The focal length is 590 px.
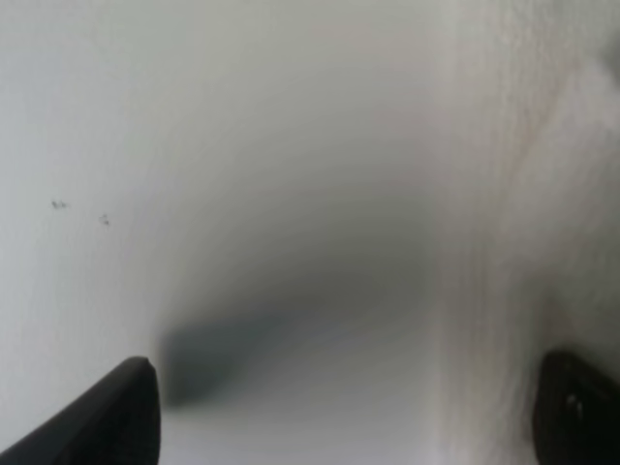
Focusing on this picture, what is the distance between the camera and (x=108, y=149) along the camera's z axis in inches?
4.63

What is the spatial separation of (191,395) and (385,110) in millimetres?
76

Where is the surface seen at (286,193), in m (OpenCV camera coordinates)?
(-0.006, -0.009, 0.121)

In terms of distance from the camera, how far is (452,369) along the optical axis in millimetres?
129

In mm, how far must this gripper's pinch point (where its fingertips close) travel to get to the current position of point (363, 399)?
15

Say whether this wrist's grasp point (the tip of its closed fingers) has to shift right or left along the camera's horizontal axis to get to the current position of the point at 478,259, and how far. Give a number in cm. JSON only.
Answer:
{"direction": "right", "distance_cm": 3.0}

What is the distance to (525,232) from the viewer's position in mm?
117

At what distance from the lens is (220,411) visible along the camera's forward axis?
13.4cm

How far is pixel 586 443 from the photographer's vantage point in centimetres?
9.5

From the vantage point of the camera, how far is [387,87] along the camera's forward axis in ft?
0.375

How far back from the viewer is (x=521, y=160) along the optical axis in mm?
115

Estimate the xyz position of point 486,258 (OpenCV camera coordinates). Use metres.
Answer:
(0.035, 0.004, 0.121)

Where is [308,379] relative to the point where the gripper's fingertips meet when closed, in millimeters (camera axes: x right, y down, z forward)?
(-5, 2, 10)

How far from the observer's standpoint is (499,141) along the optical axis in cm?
11.6

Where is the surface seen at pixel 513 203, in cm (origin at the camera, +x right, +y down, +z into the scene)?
(3.9, -0.6, 11.7)

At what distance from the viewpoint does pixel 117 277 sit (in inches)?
4.93

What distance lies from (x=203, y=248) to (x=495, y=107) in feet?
0.215

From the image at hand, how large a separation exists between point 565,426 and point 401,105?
0.215ft

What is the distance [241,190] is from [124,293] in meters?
0.034
